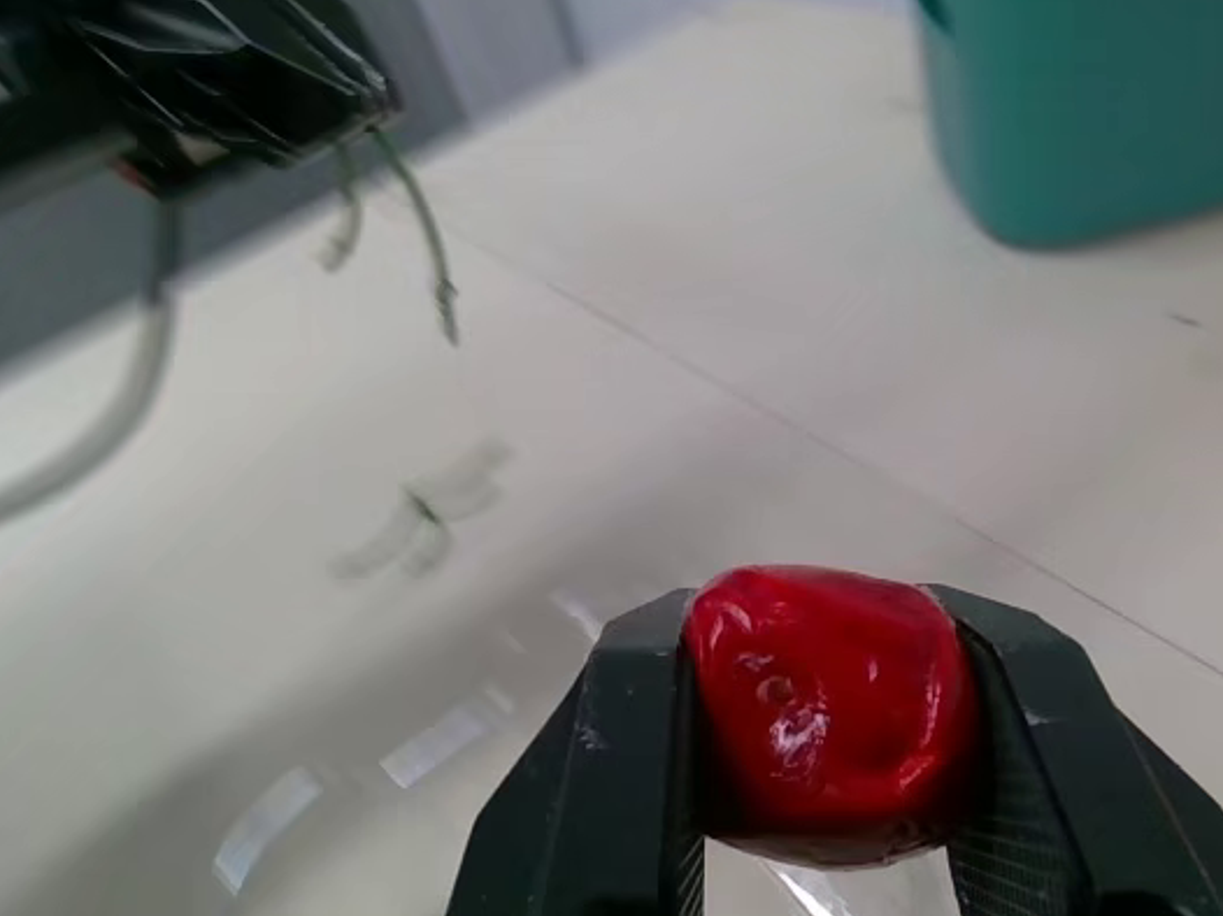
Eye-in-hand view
Prompt: Quick check: the red cherry wider than 1 centimetre?
Response: Yep.

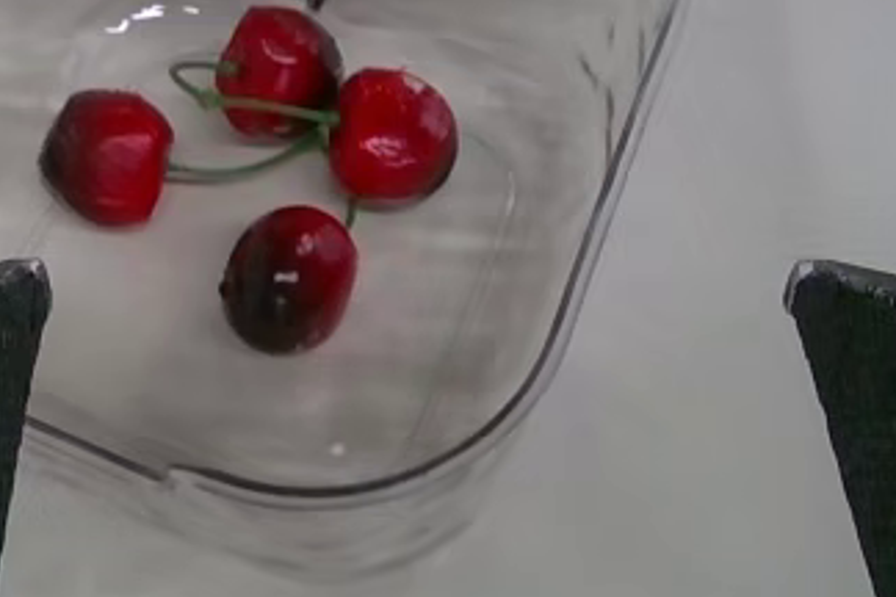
Prompt: Quick check: the freed cherry near <106, 153> wider than 1.1 centimetres?
Response: Yep.

